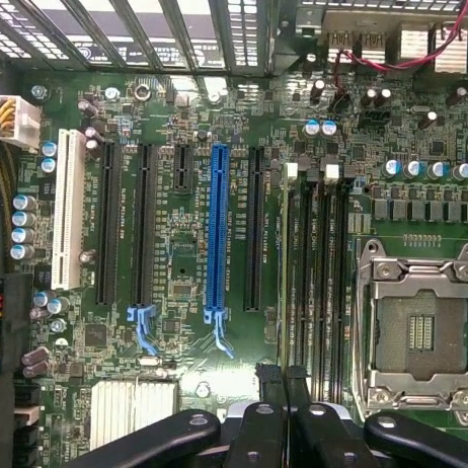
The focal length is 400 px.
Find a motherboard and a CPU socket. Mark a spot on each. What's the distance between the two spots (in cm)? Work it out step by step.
Motherboard: at (215, 244), depth ≈ 21.8 cm
CPU socket: at (423, 356), depth ≈ 22.2 cm
Difference in the image plane ≈ 13.2 cm
Depth difference = 22.2 - 21.8 = 0.4 cm
Straight-line distance = √(difference in the image plane² + depth difference²) = √(13.2² + 0.4²) = 13.2 cm
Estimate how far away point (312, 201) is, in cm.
22.5
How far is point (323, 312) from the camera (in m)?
0.224
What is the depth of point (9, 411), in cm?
19.4
